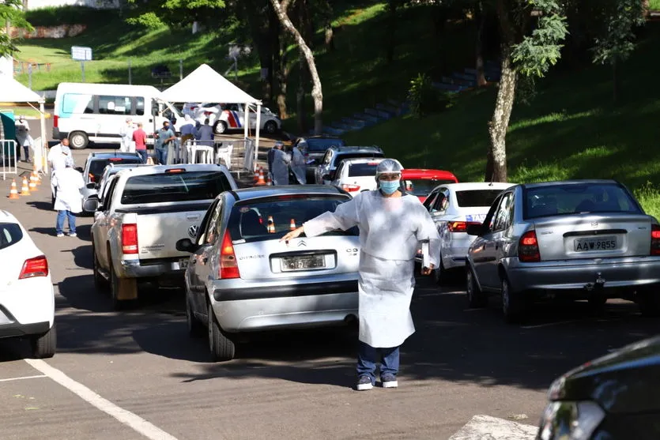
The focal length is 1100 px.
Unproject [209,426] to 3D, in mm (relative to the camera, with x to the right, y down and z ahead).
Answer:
(-834, 1432, 7641)

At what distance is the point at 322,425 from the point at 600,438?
4354 mm

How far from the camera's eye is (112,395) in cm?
901

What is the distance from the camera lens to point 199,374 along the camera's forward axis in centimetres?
988

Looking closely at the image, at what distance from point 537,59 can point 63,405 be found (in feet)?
55.5

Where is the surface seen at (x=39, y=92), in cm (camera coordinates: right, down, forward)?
(-1961, -858, 7419)

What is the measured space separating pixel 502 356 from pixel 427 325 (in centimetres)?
221

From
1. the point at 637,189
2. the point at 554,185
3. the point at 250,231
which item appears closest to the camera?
the point at 250,231

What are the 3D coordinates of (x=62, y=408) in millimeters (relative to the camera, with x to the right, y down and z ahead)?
(-2067, 1456, 8516)

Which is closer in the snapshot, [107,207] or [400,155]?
[107,207]

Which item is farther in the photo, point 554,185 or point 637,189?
point 637,189

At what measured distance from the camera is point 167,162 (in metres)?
34.4

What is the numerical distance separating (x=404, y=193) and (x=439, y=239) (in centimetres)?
73

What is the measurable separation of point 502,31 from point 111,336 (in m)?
14.6

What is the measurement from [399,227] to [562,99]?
25.3 metres

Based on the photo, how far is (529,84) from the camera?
85.9 ft

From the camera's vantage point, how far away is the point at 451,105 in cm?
4009

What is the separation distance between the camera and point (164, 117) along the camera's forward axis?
45312mm

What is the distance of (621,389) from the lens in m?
3.37

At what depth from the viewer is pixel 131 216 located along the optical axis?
13.8m

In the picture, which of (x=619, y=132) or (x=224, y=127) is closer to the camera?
(x=619, y=132)

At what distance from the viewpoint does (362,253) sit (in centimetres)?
866

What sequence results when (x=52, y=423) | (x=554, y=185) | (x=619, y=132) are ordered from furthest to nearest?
(x=619, y=132) → (x=554, y=185) → (x=52, y=423)
